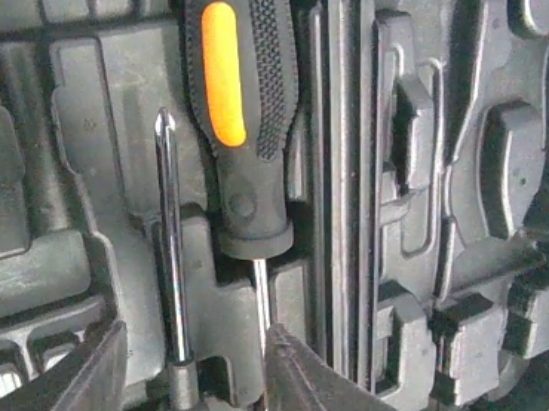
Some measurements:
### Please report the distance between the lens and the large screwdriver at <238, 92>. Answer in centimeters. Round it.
16 cm

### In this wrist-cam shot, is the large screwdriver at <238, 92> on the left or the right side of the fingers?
Right

